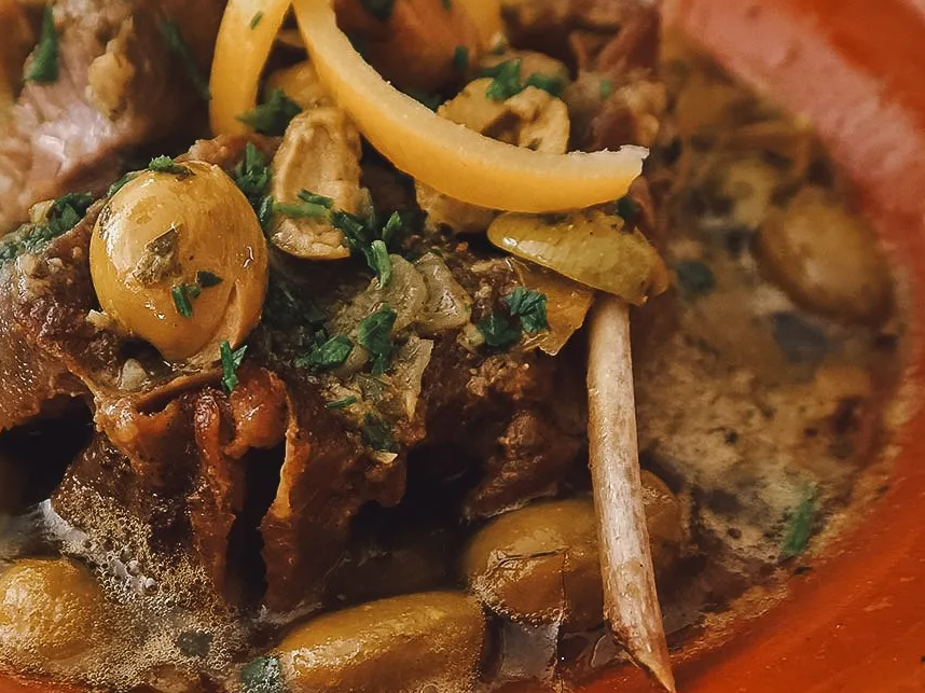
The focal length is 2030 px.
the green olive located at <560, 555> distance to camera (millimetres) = 235
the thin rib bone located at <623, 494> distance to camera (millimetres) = 234
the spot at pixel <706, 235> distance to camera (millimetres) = 289
